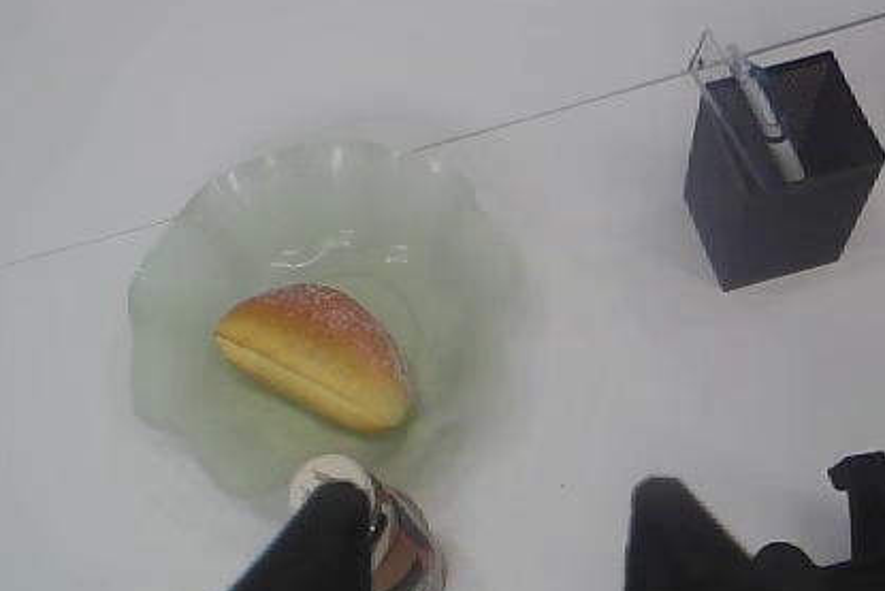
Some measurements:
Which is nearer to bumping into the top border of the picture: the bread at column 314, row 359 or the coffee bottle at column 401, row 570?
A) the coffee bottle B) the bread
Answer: B
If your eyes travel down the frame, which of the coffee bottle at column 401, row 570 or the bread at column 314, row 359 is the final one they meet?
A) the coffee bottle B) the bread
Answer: A
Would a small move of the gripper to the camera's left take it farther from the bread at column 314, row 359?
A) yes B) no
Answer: B
